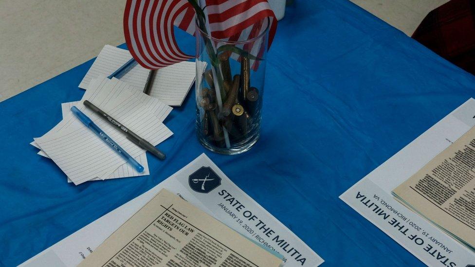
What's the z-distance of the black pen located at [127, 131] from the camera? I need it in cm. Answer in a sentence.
From the lens, the black pen located at [127, 131] is about 98.1 cm away.
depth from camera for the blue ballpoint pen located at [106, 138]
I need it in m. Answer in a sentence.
The distance from the camera to the blue ballpoint pen located at [106, 138] is 0.973 m.
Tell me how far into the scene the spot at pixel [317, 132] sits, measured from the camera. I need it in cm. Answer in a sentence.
The z-distance from the camera to the spot at pixel [317, 132] is 100.7 cm.
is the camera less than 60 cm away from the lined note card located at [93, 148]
No.
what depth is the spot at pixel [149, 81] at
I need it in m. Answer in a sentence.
The spot at pixel [149, 81] is at a depth of 1.045 m.
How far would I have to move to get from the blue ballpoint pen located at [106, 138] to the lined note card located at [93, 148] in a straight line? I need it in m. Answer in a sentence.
Measured in 3D, the distance from the blue ballpoint pen located at [106, 138] to the lined note card located at [93, 148] is 0.020 m.
